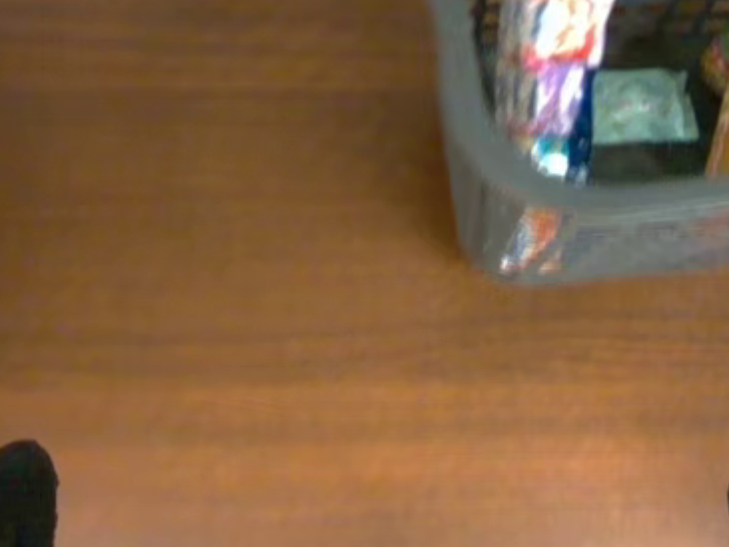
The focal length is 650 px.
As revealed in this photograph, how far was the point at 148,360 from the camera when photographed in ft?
1.778

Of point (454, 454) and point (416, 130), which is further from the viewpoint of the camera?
point (416, 130)

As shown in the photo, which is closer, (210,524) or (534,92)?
(534,92)

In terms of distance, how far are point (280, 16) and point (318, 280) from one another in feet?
0.918

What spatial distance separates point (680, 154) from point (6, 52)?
0.639 meters

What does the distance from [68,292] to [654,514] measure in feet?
1.660

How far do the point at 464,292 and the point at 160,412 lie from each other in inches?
10.36

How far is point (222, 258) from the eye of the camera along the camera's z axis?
0.568 m

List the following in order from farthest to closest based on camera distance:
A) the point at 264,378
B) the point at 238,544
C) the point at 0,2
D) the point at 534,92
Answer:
1. the point at 0,2
2. the point at 264,378
3. the point at 238,544
4. the point at 534,92

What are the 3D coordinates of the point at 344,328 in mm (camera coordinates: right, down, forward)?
(-15, 45, 547)

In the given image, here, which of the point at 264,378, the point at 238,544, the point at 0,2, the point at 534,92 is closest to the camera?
the point at 534,92

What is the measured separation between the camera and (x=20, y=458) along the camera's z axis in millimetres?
90

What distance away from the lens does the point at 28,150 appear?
1.982 feet

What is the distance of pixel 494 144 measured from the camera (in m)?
0.288

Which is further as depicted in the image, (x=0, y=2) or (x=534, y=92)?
(x=0, y=2)

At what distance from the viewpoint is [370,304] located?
1.813 feet

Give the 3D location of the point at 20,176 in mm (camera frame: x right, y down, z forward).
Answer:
(-302, -86, 595)

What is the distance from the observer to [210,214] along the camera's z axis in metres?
0.581

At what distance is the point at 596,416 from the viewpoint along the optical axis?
51.9cm

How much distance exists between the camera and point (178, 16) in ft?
2.128

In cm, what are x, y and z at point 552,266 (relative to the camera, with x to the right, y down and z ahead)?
(14.1, -0.5, 47.6)

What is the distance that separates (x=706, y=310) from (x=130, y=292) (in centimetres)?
49.3

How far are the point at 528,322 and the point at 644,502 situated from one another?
167 mm
